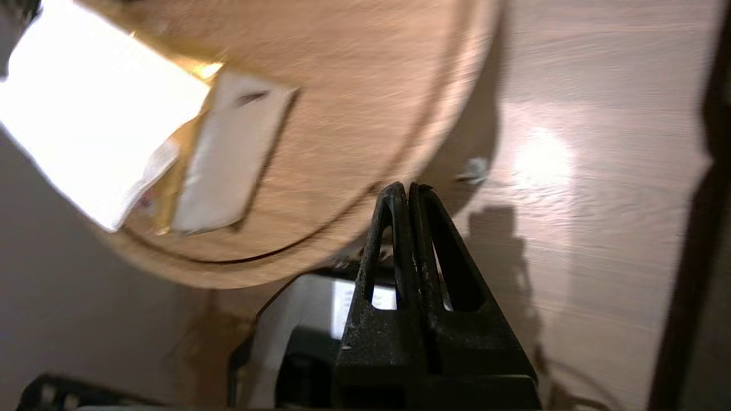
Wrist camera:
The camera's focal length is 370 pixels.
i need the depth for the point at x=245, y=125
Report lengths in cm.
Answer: 20.7 cm.
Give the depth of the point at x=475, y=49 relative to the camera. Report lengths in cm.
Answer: 18.7 cm.
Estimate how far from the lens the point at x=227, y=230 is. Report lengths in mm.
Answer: 252 mm.
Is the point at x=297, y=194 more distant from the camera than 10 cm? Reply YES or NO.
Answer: YES.
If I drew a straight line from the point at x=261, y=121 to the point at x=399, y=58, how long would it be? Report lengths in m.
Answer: 0.086 m.
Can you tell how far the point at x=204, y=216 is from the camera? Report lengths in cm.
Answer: 21.7 cm.
